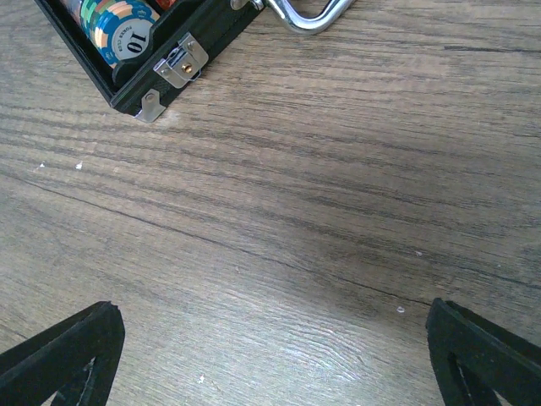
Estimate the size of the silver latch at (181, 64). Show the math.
True size: about 2.6 cm
Endpoints: (167, 79), (201, 45)
Apparent size = sqrt((201 - 167)^2 + (79 - 45)^2) = 48 px
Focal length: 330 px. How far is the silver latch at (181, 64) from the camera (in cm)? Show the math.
Depth = focal length * true size / apparent size = 330 * 2.6 / 48 = 17.9 cm
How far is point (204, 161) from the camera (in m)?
0.193
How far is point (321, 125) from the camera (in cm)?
17.5
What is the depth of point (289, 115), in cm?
18.1
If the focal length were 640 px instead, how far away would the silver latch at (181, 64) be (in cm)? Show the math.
Depth = focal length * true size / apparent size = 640 * 2.6 / 48 = 34.7 cm
